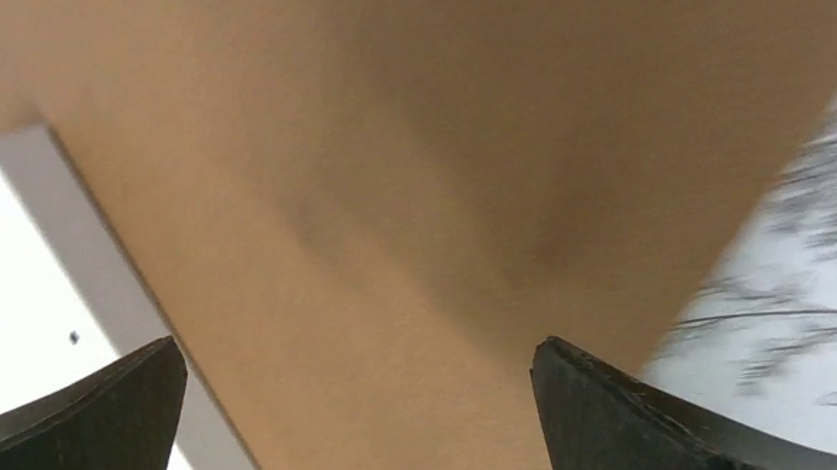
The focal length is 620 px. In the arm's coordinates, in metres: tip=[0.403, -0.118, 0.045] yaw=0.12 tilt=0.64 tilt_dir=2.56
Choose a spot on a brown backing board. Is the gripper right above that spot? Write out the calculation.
Brown backing board: pixel (432, 138)
Going straight down, the gripper lands at: (426, 282)
Offset right in the image ≈ 0.000 m
Offset up in the image ≈ 0.043 m
Image right, in the arm's axes = (cos(yaw), sin(yaw)) = (cos(0.12), sin(0.12)) = (0.993, 0.120)
Image up, in the arm's axes = (-sin(yaw), cos(yaw)) = (-0.120, 0.993)
Move = offset right × image right + offset up × image up = 0.000 × (0.993, 0.120) + 0.043 × (-0.120, 0.993) = (-0.005, 0.043) m
Goal = tip + move = (0.403, -0.118) + (-0.005, 0.043) = (0.398, -0.075) m
Length of the move = √((-0.005)² + 0.043²) = 0.043 m
Lined up (within 0.02 m)? 0.043 ≥ 0.02, so no
